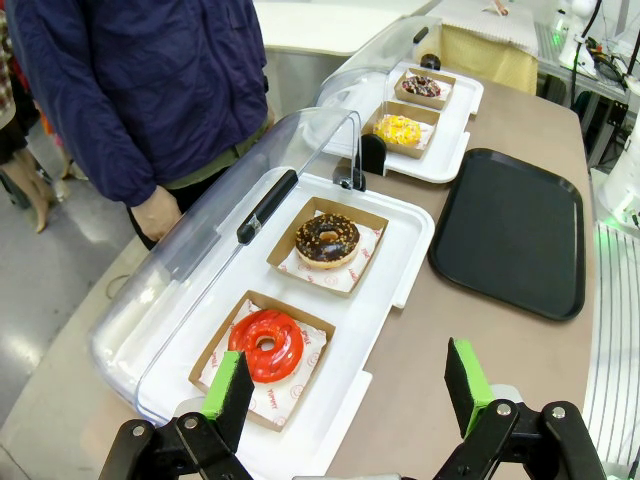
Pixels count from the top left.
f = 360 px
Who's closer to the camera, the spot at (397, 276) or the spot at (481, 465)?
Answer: spot at (481, 465)
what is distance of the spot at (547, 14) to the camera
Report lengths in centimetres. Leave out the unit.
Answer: 173.7
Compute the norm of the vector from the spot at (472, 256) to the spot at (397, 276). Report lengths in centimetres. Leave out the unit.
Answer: 13.1
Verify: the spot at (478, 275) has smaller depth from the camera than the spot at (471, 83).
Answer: yes
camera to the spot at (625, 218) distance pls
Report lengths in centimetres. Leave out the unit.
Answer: 69.2
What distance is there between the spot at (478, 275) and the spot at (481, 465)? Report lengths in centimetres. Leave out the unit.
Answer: 47.0
